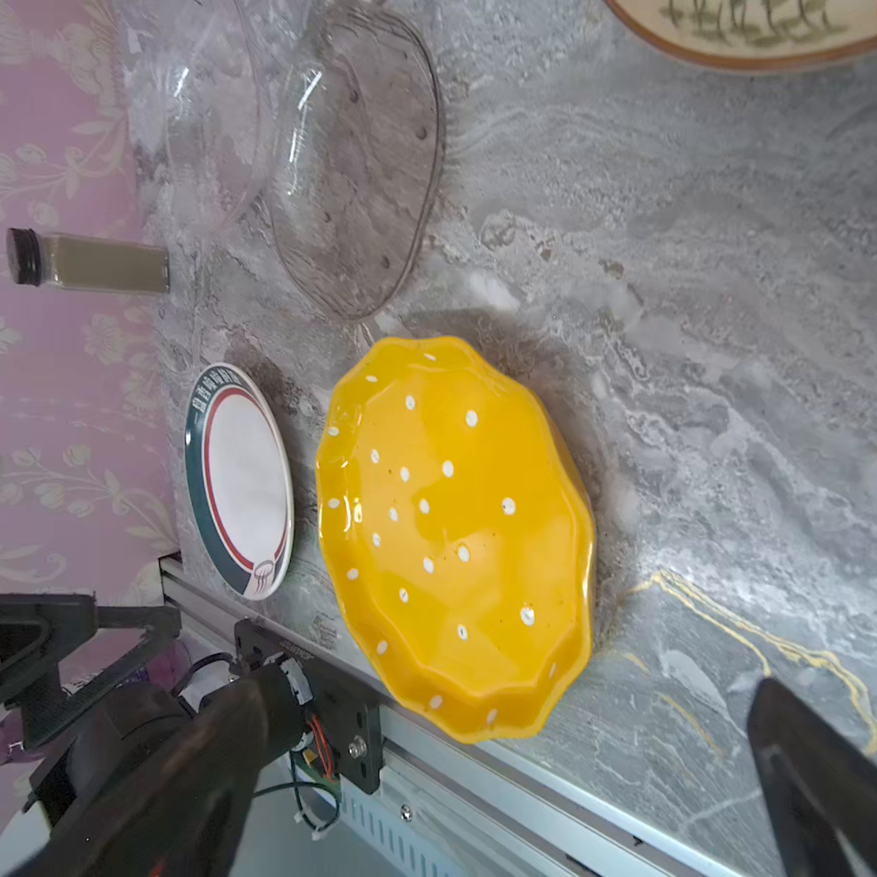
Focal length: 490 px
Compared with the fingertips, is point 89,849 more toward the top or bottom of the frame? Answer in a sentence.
Point 89,849 is closer to the bottom edge than the fingertips.
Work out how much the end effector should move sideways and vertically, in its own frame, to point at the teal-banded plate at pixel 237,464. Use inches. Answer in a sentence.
The in-plane displacement from the gripper axis to the teal-banded plate at pixel 237,464 amounts to 8.8 inches to the left and 5.1 inches down.
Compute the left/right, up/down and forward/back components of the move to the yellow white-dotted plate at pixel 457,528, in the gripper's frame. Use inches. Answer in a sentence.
You'd move 0.9 inches to the left, 3.0 inches down and 6.0 inches forward.
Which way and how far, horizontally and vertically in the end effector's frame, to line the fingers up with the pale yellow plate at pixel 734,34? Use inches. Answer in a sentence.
The sideways and vertical offset from the gripper's axis to the pale yellow plate at pixel 734,34 is 2.9 inches to the right and 4.7 inches up.
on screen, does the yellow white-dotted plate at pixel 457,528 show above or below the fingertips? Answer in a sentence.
In the photo, the yellow white-dotted plate at pixel 457,528 is above the fingertips.
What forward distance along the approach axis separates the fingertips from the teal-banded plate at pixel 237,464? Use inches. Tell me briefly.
12.0 inches or so.
